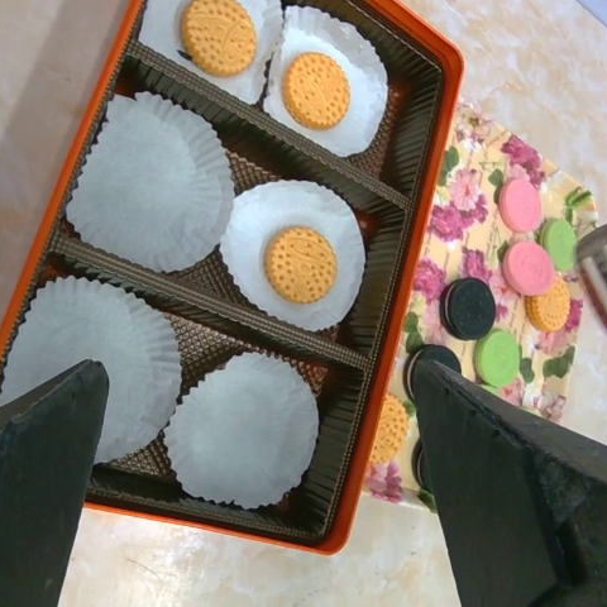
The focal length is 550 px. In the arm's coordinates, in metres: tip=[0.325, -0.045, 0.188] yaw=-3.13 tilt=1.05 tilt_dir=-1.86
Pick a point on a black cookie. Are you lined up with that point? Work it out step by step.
Black cookie: pixel (467, 304)
Going straight down, the gripper lands at: (121, 368)
Error right in the image ≈ 0.249 m
Error up in the image ≈ 0.047 m
Image right, in the arm's axes = (cos(yaw), sin(yaw)) = (cos(-3.13), sin(-3.13)) = (-1.000, -0.012)
Image up, in the arm's axes = (-sin(yaw), cos(yaw)) = (0.012, -1.000)
Move = error right × image right + error up × image up = 0.249 × (-1.000, -0.012) + 0.047 × (0.012, -1.000) = (-0.248, -0.050) m
New position = tip + move = (0.325, -0.045) + (-0.248, -0.050) = (0.077, -0.095) m
Distance to move = √((-0.248)² + (-0.050)²) = 0.253 m
Lined up (within 0.02 m)? 0.253 ≥ 0.02, so no
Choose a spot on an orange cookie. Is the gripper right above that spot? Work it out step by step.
Orange cookie: pixel (314, 81)
Going straight down, the gripper lands at: (121, 368)
Error right in the image ≈ 0.115 m
Error up in the image ≈ 0.184 m
Image right, in the arm's axes = (cos(yaw), sin(yaw)) = (cos(-3.13), sin(-3.13)) = (-1.000, -0.012)
Image up, in the arm's axes = (-sin(yaw), cos(yaw)) = (0.012, -1.000)
Move = error right × image right + error up × image up = 0.115 × (-1.000, -0.012) + 0.184 × (0.012, -1.000) = (-0.113, -0.185) m
New position = tip + move = (0.325, -0.045) + (-0.113, -0.185) = (0.212, -0.230) m
Distance to move = √((-0.113)² + (-0.185)²) = 0.217 m
Lined up (within 0.02 m)? 0.217 ≥ 0.02, so no
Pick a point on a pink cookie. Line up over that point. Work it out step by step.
Pink cookie: pixel (526, 262)
Going straight down, the gripper lands at: (121, 368)
Error right in the image ≈ 0.317 m
Error up in the image ≈ 0.084 m
Image right, in the arm's axes = (cos(yaw), sin(yaw)) = (cos(-3.13), sin(-3.13)) = (-1.000, -0.012)
Image up, in the arm's axes = (-sin(yaw), cos(yaw)) = (0.012, -1.000)
Move = error right × image right + error up × image up = 0.317 × (-1.000, -0.012) + 0.084 × (0.012, -1.000) = (-0.316, -0.088) m
New position = tip + move = (0.325, -0.045) + (-0.316, -0.088) = (0.009, -0.133) m
Distance to move = √((-0.316)² + (-0.088)²) = 0.328 m
Already lined up (within 0.02 m)? 0.328 ≥ 0.02, so no
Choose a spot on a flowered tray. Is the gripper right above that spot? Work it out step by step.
Flowered tray: pixel (488, 158)
Going straight down, the gripper lands at: (121, 368)
Error right in the image ≈ 0.289 m
Error up in the image ≈ 0.168 m
Image right, in the arm's axes = (cos(yaw), sin(yaw)) = (cos(-3.13), sin(-3.13)) = (-1.000, -0.012)
Image up, in the arm's axes = (-sin(yaw), cos(yaw)) = (0.012, -1.000)
Move = error right × image right + error up × image up = 0.289 × (-1.000, -0.012) + 0.168 × (0.012, -1.000) = (-0.287, -0.171) m
New position = tip + move = (0.325, -0.045) + (-0.287, -0.171) = (0.038, -0.216) m
Distance to move = √((-0.287)² + (-0.171)²) = 0.334 m
Lined up (within 0.02 m)? 0.334 ≥ 0.02, so no
